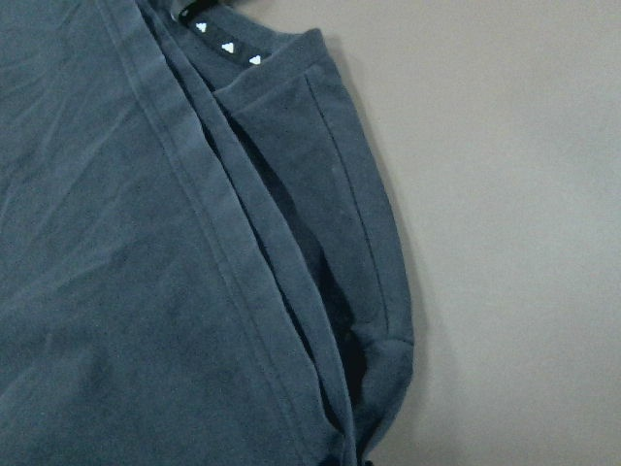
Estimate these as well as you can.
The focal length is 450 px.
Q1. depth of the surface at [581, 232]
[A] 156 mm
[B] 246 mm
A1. A

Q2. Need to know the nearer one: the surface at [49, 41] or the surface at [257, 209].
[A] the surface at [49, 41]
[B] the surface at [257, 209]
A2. B

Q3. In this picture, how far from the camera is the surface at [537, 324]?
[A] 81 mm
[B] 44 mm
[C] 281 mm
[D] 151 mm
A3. D

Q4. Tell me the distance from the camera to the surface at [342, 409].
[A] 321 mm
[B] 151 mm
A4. B

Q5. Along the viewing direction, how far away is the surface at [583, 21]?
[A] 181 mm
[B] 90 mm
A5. A

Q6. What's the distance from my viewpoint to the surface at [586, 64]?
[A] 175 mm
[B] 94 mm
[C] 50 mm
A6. A

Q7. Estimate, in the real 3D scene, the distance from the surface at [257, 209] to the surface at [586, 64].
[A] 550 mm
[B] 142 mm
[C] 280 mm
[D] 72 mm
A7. B

